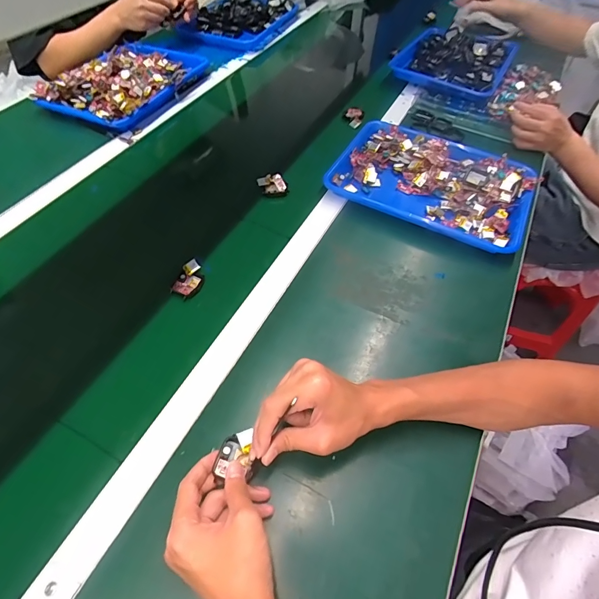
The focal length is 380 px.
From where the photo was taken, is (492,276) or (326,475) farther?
(492,276)

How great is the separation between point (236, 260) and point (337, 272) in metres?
0.157

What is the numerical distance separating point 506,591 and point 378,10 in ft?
6.672

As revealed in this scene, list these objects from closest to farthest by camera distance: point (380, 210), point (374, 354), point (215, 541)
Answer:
point (215, 541), point (374, 354), point (380, 210)

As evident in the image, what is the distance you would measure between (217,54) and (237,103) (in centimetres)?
127.5

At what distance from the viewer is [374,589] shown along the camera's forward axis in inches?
13.79

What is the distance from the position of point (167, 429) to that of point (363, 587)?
0.250 metres

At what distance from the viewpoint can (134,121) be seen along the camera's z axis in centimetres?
75.8

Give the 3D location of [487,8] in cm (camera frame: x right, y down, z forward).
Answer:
(47.2, -73.1, 94.9)

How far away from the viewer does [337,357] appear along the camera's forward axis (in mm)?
487

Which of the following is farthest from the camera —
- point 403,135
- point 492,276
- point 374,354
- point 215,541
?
point 403,135

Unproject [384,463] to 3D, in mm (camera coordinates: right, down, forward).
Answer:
(92, 176, 408)

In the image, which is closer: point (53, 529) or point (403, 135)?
point (53, 529)

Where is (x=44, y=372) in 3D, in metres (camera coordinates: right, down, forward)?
(-0.548, 0.157, 0.814)

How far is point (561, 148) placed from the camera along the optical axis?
764mm

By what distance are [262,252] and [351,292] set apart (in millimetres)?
157

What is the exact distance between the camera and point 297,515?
378 millimetres

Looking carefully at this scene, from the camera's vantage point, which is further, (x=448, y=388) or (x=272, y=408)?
(x=448, y=388)

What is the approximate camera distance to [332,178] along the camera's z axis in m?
0.654

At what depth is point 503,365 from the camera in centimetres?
42.4

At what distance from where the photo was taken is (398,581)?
35.4cm

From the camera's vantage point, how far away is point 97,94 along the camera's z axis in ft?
2.604

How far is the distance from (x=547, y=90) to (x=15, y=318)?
1.308 m
